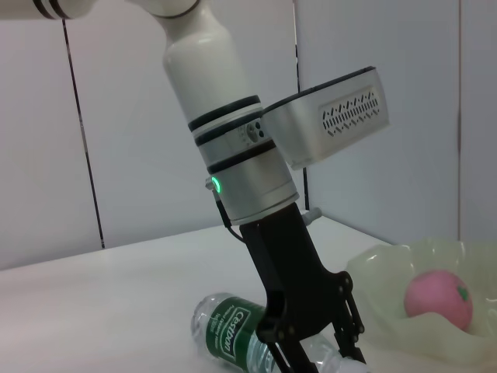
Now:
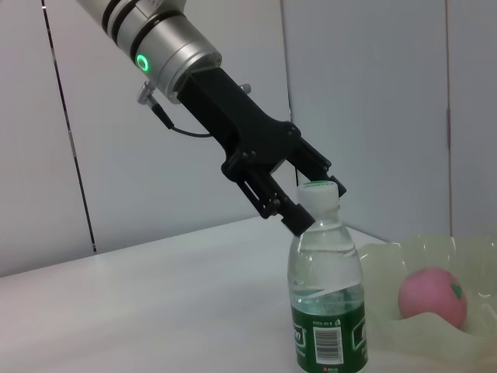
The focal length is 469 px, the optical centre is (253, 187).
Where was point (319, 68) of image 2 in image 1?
[331, 70]
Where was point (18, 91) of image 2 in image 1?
[32, 85]
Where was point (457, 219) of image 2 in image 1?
[465, 223]
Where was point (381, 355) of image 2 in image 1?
[385, 355]
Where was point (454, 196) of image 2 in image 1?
[463, 200]
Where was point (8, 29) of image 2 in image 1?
[24, 24]
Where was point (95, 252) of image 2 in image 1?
[103, 247]
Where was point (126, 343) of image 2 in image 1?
[132, 335]
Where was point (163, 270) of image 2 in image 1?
[170, 266]
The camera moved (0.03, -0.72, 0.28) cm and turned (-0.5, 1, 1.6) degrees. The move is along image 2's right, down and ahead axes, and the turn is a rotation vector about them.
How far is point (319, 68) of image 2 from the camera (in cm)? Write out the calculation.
In image 1: (331, 70)
Lens distortion: small
Corrected for the turn = (331, 70) rotated by (0.5, -1, -1.6) degrees = (319, 64)
Disparity in y = 64 - 68 = -4 px, too small to triangulate
Depth ≈ 80.6 cm
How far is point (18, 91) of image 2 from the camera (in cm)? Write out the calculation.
In image 1: (32, 85)
Lens distortion: small
Corrected for the turn = (32, 85) rotated by (0.5, -1, -1.6) degrees = (19, 86)
Disparity in y = 86 - 91 = -5 px, too small to triangulate
Depth ≈ 76.4 cm
